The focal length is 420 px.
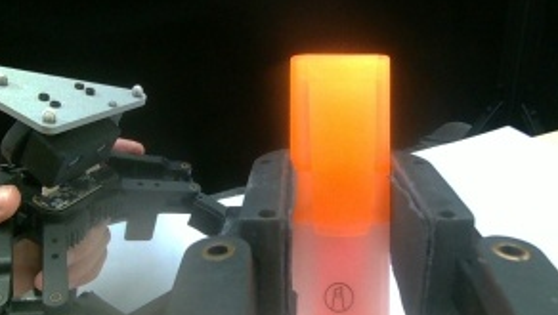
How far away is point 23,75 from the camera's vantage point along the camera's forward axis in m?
0.214

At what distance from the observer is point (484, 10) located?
1015 millimetres

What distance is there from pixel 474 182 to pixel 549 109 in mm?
917

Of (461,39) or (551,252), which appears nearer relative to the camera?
(551,252)

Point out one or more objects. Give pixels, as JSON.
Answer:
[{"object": "highlighter", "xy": [341, 111]}]

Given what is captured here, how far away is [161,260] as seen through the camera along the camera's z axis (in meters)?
0.370

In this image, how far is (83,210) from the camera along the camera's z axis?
0.777ft

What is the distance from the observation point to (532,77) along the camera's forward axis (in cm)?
105.9

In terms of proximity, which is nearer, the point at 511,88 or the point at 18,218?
the point at 18,218

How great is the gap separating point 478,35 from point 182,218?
939 mm

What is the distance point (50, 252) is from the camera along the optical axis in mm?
205

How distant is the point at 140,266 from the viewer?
14.48 inches

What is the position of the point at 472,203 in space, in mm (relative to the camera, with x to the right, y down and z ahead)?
(177, 42, 369)

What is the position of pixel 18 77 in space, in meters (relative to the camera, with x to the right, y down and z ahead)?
(-0.129, -0.040, 0.212)

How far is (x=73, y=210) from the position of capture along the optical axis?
9.00 inches

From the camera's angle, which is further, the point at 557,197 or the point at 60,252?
the point at 557,197

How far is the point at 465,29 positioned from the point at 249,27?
572mm

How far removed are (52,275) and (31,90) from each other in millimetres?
90
